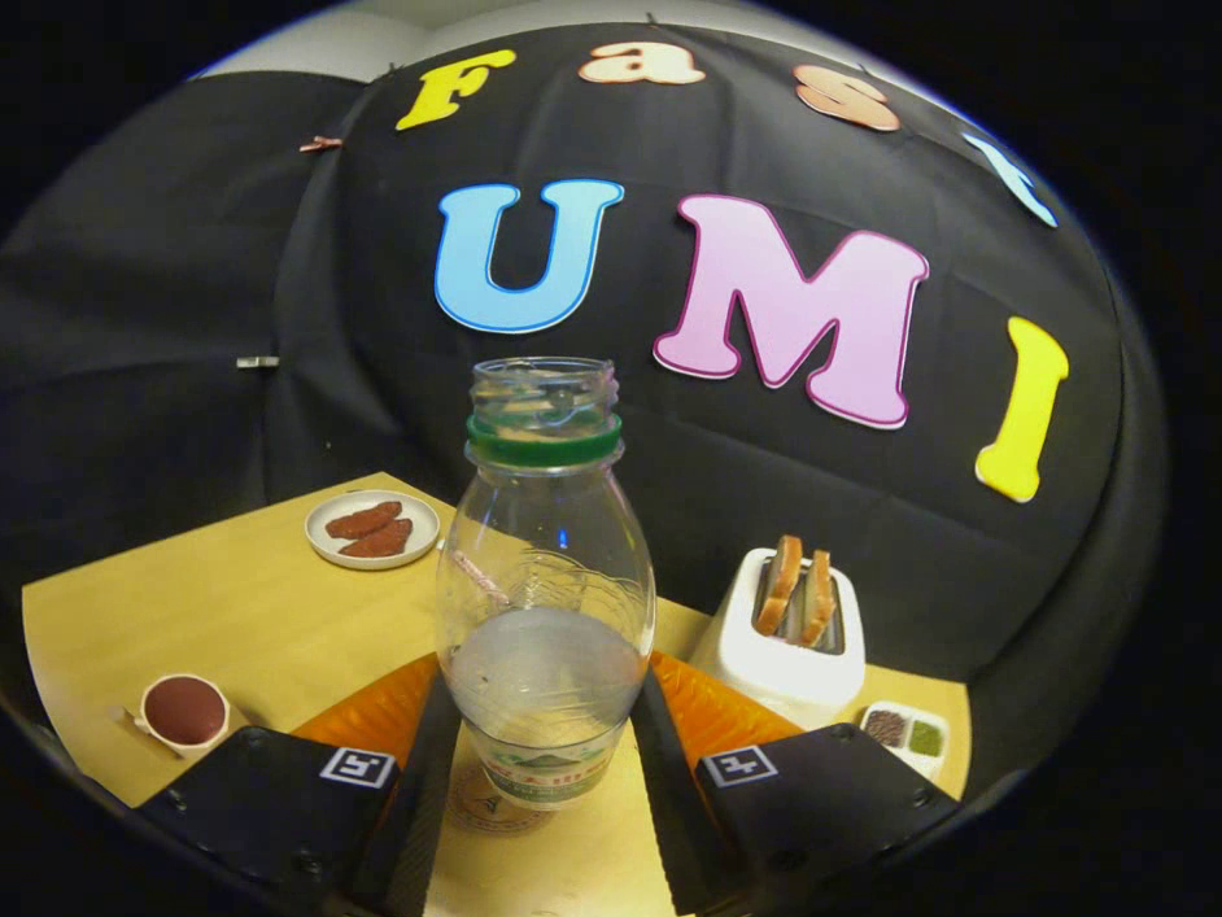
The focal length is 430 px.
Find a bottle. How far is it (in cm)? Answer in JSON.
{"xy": [542, 572], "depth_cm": 9.0}
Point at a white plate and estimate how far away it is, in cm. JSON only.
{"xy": [358, 501], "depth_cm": 66.4}
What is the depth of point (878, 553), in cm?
44.6
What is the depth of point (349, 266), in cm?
74.7
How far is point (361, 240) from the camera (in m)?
0.709
